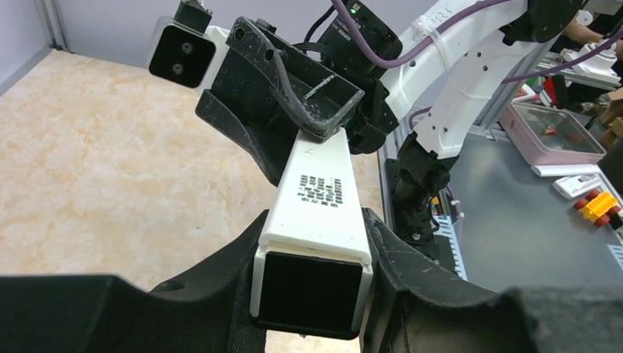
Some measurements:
> Estimate the distance from the camera to the surface at (33, 326). Answer in centimeters. Answer in a sentence.
Along the camera's viewing axis, the surface at (33, 326) is 3.2 centimetres out.
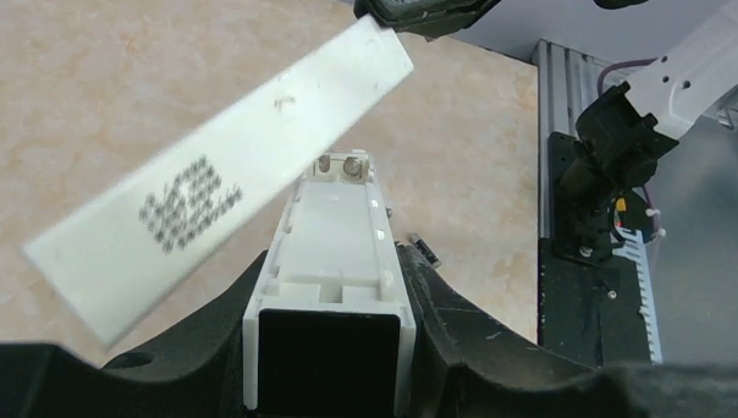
> Estimate the distance from the camera to the surface at (353, 302). Answer in centimeters. Answer in a sentence.
Along the camera's viewing axis, the surface at (353, 302) is 9.4 centimetres out.
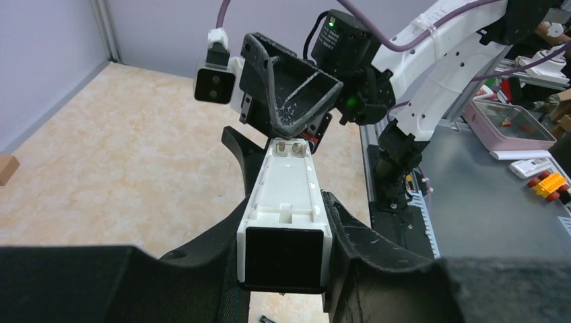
> Estimate the distance from the camera to the surface at (44, 97). Answer in centimeters. Answer in a sentence.
Along the camera's viewing axis, the surface at (44, 97) is 63.4 centimetres out.
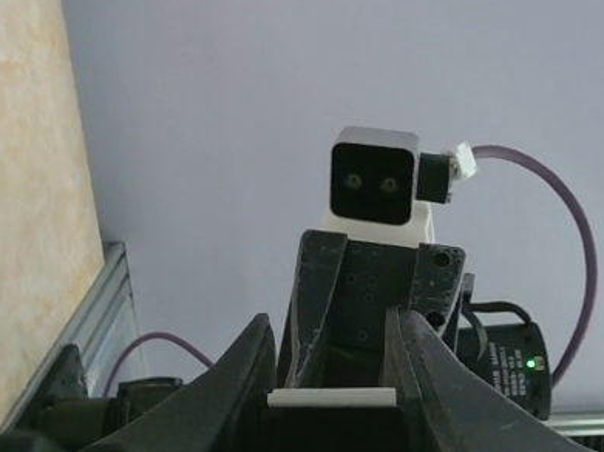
> Estimate the distance from the camera to the surface at (285, 205). Answer in centimeters. Answer in a sentence.
Along the camera's viewing axis, the surface at (285, 205) is 83.9 centimetres out.
